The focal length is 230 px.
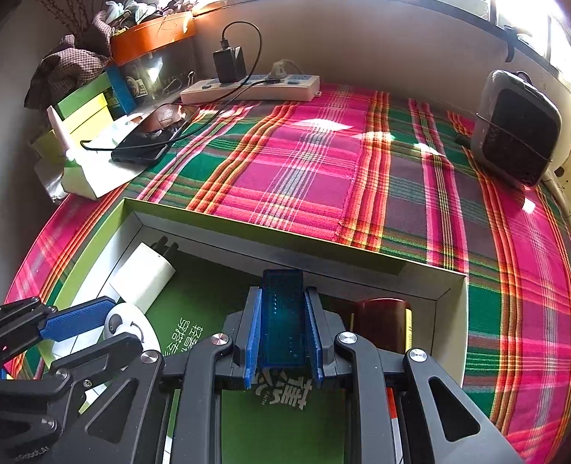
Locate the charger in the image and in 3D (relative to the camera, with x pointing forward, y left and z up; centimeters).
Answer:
(144, 277), at (12.5, 8.9, -2.9)

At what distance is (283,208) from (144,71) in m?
0.51

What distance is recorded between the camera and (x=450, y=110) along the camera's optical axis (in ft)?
1.02

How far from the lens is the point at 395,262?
0.11 metres

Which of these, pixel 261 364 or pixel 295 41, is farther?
pixel 295 41

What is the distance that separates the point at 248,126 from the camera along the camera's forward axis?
10.50 inches

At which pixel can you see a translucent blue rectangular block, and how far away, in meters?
(283, 322), 0.110 meters

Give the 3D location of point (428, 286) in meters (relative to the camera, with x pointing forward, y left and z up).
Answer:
(0.109, -0.080, -0.030)

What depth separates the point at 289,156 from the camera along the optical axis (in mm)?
221

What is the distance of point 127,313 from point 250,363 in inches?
3.43

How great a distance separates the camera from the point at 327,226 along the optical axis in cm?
16.5

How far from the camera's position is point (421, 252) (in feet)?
0.48

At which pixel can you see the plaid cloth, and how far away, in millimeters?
(319, 164), 210 millimeters

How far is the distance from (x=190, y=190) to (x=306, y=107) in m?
0.20

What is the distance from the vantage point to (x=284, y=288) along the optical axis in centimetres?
11.9

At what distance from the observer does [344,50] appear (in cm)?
33.8

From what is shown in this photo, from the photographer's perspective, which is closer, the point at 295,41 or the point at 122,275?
the point at 122,275

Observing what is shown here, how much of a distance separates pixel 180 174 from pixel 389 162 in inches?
8.36

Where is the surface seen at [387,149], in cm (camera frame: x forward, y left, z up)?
(22.2, -11.0, 8.9)

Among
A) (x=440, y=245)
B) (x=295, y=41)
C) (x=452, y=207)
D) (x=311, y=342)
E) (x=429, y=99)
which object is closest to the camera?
(x=311, y=342)
